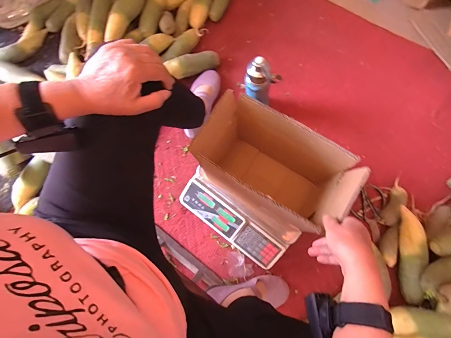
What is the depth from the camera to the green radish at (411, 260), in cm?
69.6
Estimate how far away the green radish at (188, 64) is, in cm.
82.8
